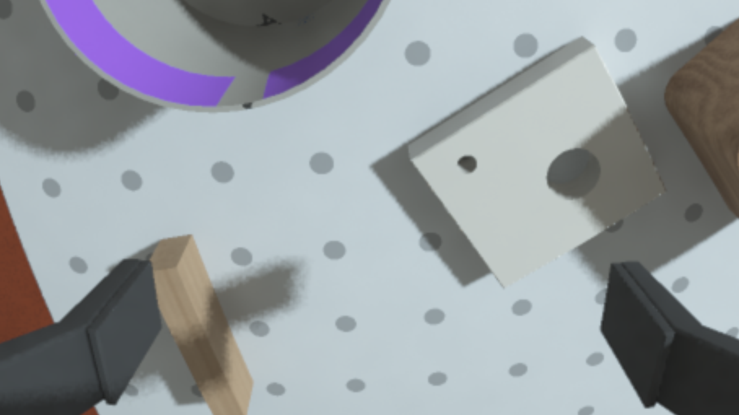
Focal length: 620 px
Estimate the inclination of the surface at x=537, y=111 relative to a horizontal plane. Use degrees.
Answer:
About 0 degrees
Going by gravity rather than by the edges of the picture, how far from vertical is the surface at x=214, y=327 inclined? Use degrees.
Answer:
About 1 degree
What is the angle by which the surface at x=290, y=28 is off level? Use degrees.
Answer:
About 84 degrees
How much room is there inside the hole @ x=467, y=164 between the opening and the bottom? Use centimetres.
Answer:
About 1 cm
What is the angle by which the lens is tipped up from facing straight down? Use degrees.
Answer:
About 29 degrees
